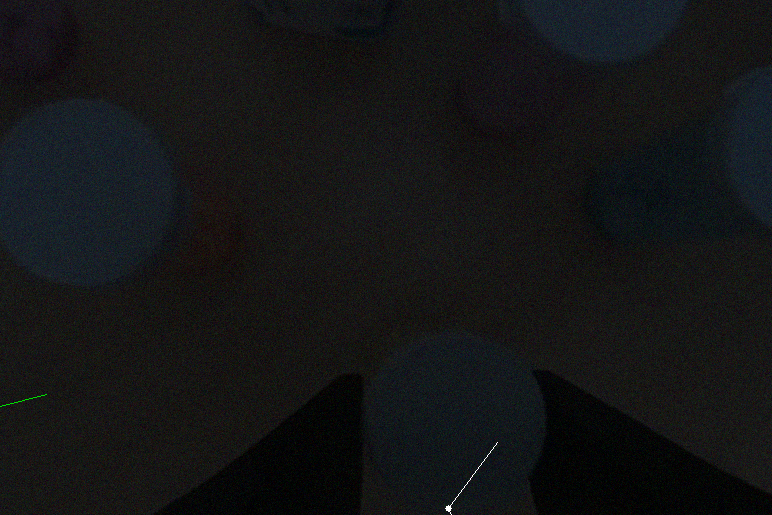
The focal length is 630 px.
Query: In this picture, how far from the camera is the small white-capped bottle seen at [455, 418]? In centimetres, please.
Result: 9.0
